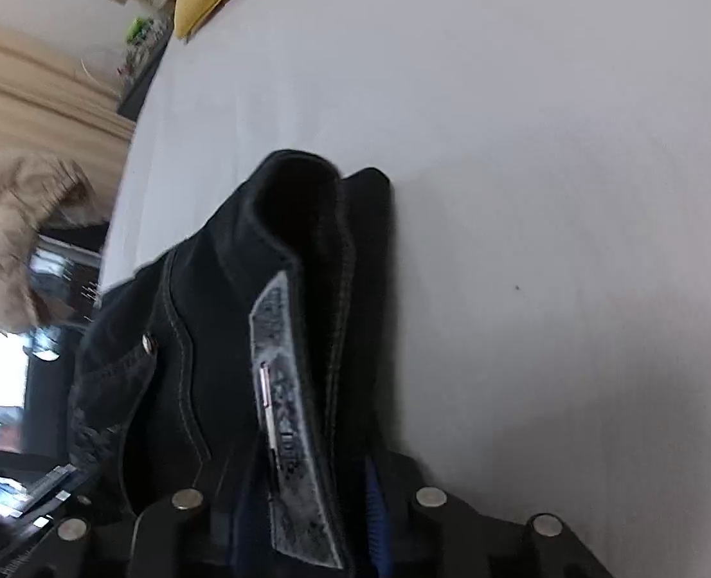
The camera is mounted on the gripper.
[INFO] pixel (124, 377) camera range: 7 in.
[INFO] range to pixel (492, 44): 5 in.
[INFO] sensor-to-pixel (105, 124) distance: 50 in.
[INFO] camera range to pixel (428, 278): 5 in.
